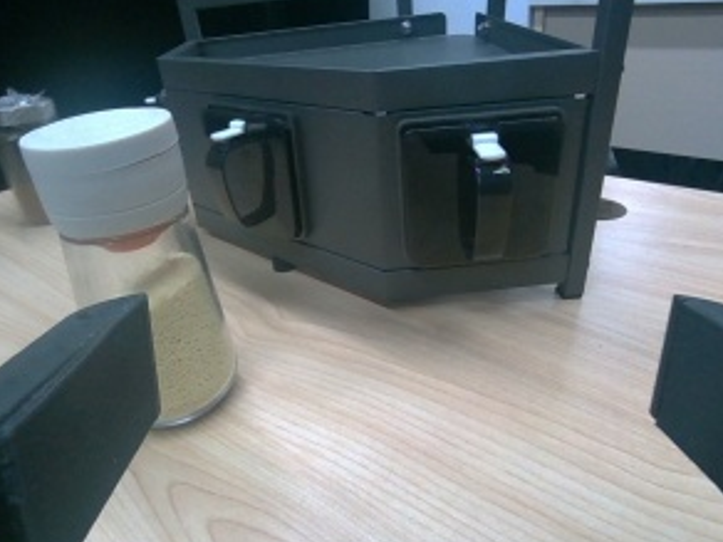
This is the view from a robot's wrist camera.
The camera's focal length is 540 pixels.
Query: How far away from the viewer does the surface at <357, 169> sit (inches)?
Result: around 12.1 in
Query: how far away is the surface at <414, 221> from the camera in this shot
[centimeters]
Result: around 30.6 cm
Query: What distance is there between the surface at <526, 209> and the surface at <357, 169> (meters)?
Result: around 0.097 m
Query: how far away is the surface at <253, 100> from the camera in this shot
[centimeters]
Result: around 34.1 cm
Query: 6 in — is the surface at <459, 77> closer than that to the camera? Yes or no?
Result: no
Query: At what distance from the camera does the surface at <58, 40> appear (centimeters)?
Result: around 86.3 cm
